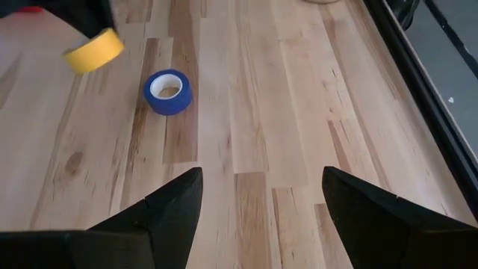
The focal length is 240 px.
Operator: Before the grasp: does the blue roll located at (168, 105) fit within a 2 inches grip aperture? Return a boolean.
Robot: false
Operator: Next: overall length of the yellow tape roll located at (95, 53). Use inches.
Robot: 2.4
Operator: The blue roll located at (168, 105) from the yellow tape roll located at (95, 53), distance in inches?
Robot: 3.9
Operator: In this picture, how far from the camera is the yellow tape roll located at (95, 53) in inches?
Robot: 10.5
